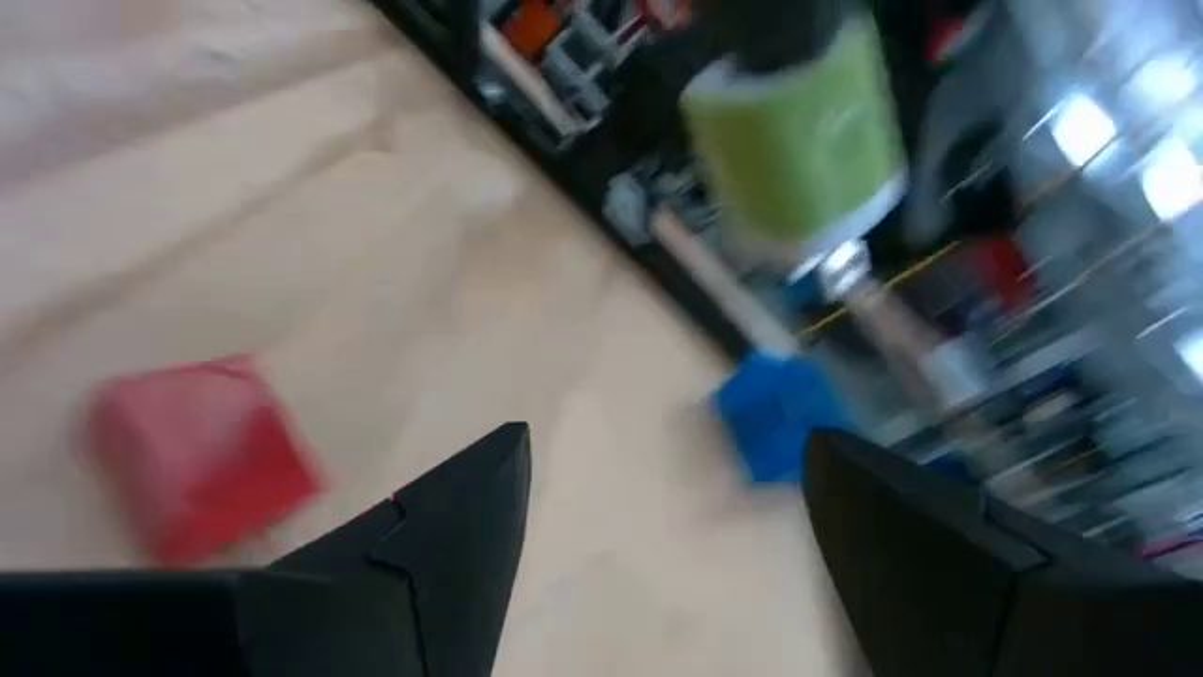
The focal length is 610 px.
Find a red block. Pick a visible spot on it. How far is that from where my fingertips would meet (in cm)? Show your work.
Where the fingertips would meet: pixel (663, 446), depth: about 10.9 cm
Red block: pixel (198, 450), depth: about 17.7 cm
Ahead = object depth - fingertip depth = 17.7 - 10.9 = 6.8 cm
Right of the fingertips: about -13.0 cm
Down from the fingertips: about 1.3 cm
Distance = sqrt(ahead^2 + right^2 + down^2) = sqrt(6.8^2 + (-13.0)^2 + 1.3^2) = 14.7 cm
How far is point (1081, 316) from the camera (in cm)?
353.9
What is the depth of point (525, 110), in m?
0.529
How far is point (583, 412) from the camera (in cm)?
37.7
